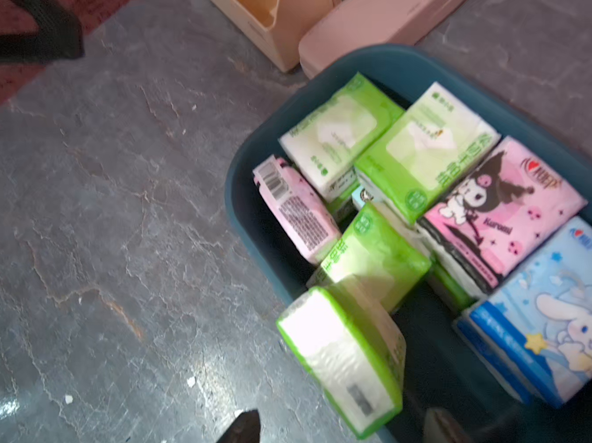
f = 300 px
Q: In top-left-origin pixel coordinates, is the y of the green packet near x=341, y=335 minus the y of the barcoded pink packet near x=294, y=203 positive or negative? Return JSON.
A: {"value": "positive"}
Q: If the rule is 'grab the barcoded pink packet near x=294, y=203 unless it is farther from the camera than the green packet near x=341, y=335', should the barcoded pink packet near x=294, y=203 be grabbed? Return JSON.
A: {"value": "no"}
